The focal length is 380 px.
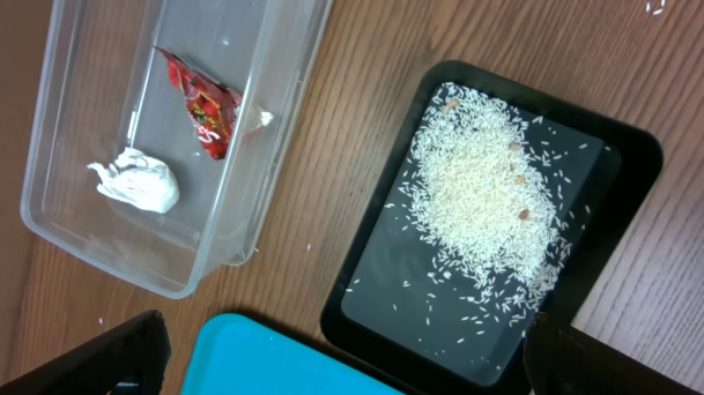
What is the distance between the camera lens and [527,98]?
312mm

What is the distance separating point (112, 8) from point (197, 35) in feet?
0.24

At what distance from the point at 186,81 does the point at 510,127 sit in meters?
0.30

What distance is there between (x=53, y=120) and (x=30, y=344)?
35.8 cm

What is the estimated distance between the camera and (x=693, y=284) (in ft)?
1.03

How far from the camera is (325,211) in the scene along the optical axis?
377 mm

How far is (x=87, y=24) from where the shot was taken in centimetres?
31.9

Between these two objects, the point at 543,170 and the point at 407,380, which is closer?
the point at 543,170

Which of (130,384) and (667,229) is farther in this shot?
(667,229)

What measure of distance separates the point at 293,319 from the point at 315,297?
0.121 ft

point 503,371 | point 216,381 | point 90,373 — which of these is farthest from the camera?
point 216,381

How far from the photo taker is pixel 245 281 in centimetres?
40.7

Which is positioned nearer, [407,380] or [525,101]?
[525,101]

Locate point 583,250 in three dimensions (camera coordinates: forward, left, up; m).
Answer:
(0.325, -0.199, -0.045)

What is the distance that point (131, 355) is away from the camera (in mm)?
79

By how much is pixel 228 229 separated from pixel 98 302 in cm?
25.1

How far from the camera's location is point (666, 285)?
0.32 meters

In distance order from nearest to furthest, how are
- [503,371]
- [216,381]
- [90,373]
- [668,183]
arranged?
[90,373]
[668,183]
[503,371]
[216,381]

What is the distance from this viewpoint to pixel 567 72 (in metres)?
0.32

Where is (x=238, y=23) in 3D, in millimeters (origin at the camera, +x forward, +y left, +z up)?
(365, 112, 172)

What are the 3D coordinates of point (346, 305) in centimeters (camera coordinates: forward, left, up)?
(38.2, 0.6, -11.0)

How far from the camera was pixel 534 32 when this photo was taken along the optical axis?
0.32 metres
